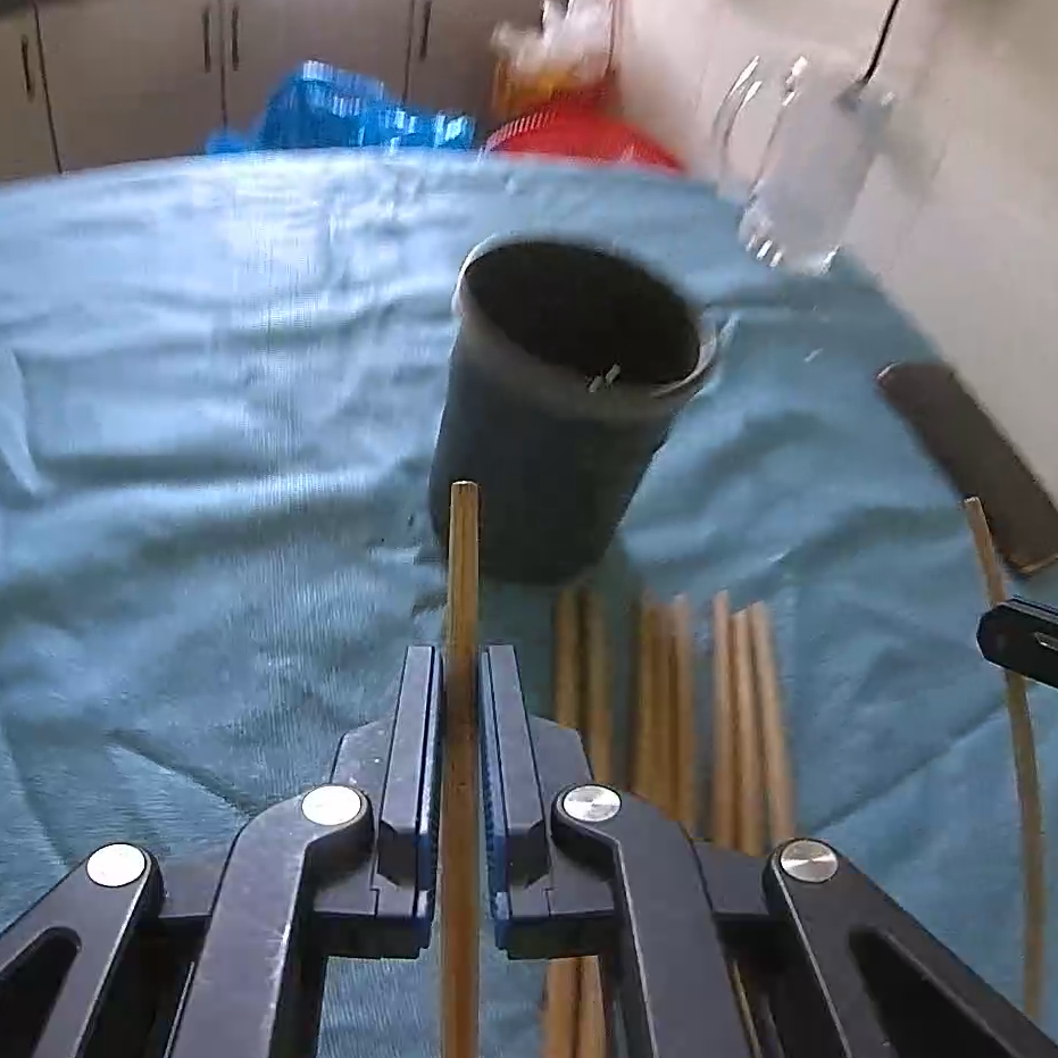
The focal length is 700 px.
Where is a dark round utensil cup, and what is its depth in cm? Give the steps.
Pixel: (539, 310)
Edges: (549, 582), (595, 248)
Size in the image = √((595 − 549)² + (582 − 248)²) = 337 px
Real size ≈ 12.0 cm
Distance from the camera = focal length × real size ÷ size in the image = 700 × 12.0 ÷ 337 = 24.9 cm
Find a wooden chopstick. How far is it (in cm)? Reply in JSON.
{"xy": [457, 905], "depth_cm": 10.4}
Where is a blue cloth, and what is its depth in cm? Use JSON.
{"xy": [110, 551], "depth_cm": 24.0}
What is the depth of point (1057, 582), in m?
0.289
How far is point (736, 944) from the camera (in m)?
0.062
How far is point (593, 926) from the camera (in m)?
0.066
